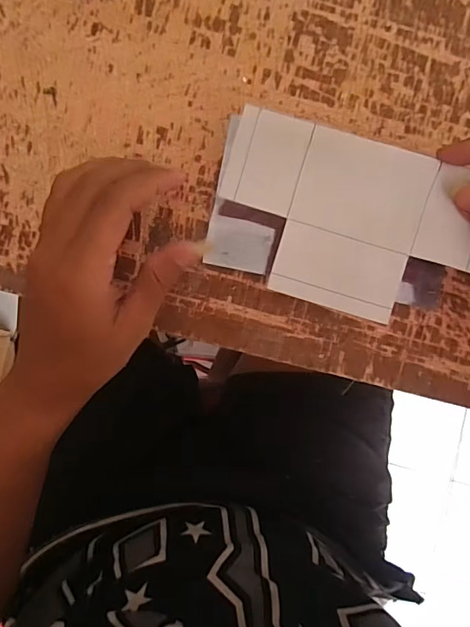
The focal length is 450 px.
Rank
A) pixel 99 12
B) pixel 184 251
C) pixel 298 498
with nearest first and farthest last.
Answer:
pixel 184 251, pixel 99 12, pixel 298 498

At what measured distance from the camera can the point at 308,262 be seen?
287 millimetres

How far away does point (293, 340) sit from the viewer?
323mm

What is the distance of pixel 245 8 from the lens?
0.33 metres

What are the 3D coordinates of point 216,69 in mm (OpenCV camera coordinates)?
(-13, -173, 322)

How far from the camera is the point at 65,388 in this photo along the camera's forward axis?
28.2cm

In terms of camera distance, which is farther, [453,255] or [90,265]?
[453,255]

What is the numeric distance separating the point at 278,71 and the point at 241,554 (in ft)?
1.17

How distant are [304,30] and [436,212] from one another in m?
0.17

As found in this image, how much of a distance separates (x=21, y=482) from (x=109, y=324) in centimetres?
14.2

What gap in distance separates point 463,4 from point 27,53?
31.6 cm

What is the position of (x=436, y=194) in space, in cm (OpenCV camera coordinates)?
(12.4, -7.4, 27.8)

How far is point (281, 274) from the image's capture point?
0.29 meters

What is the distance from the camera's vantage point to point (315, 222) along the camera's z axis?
284mm

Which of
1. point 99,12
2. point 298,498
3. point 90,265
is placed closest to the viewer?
point 90,265

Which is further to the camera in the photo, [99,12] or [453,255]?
[99,12]

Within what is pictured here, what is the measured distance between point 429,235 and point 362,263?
1.72 inches

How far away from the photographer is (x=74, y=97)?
1.039ft

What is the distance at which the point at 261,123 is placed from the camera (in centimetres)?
28.1

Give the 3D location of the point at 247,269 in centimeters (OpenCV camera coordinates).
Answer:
(0.9, -3.1, 31.9)

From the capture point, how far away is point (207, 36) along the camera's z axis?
0.32 meters

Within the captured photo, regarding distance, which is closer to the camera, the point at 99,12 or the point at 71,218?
the point at 71,218

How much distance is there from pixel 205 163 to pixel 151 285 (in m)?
0.11
